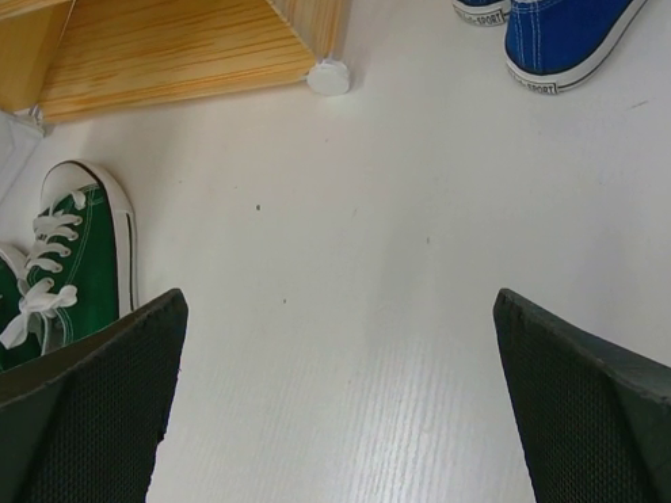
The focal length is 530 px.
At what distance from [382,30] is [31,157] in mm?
449

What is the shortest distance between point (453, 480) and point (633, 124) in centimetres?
25.1

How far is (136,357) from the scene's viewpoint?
115 mm

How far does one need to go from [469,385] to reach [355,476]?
0.309 feet

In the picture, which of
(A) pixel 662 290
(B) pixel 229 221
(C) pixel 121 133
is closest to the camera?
(A) pixel 662 290

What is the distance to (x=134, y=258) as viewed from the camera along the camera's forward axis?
19.44 inches

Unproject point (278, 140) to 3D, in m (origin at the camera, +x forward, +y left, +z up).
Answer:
(0.465, 0.050, 0.098)

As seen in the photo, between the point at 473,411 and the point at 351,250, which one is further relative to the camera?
the point at 351,250

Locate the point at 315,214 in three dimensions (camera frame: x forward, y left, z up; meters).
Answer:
(0.423, 0.016, 0.029)

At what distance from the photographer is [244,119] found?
0.491m

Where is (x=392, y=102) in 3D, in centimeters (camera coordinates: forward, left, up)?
(42.3, -4.6, 12.1)

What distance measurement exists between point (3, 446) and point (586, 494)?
9.3 cm

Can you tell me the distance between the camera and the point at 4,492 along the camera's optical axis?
7.2cm

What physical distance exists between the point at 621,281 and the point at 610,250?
0.80 inches

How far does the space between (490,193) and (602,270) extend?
0.089 meters

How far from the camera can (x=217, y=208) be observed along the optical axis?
0.472 m

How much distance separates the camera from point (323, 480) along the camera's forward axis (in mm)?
354

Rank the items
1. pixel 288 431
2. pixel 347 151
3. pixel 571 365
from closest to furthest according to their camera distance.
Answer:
pixel 571 365 < pixel 288 431 < pixel 347 151

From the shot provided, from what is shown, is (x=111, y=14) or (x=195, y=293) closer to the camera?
(x=195, y=293)

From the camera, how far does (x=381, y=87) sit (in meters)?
0.433

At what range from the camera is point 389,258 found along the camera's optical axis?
1.255ft

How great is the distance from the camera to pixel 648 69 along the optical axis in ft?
1.117

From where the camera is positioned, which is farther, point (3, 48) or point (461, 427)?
point (3, 48)
